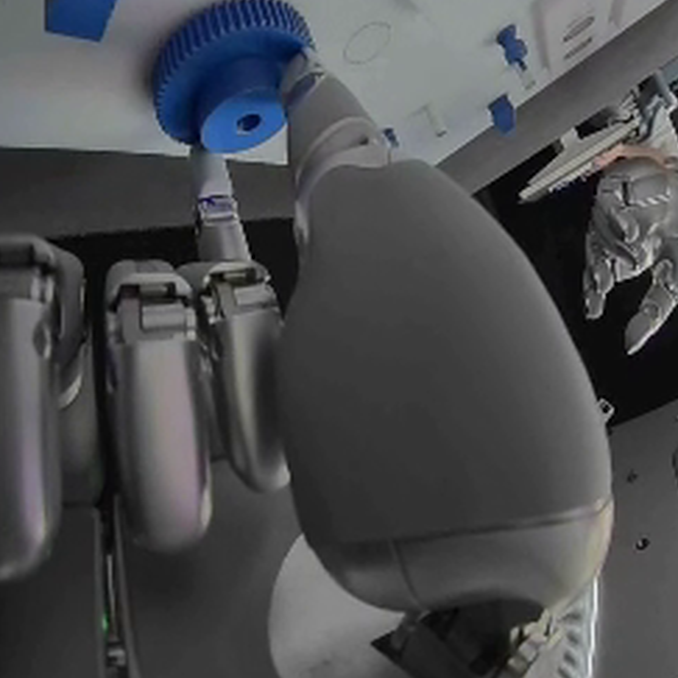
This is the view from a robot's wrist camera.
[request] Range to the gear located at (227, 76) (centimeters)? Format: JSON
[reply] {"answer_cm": 9.8}
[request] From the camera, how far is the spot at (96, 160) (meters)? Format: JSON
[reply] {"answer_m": 0.130}
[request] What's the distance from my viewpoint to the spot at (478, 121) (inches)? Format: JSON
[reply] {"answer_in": 12.0}
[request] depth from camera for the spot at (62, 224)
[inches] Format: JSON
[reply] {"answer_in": 6.3}
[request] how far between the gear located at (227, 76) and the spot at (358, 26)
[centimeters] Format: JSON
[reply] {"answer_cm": 6.1}
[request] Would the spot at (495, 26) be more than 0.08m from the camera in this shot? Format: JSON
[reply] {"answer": true}
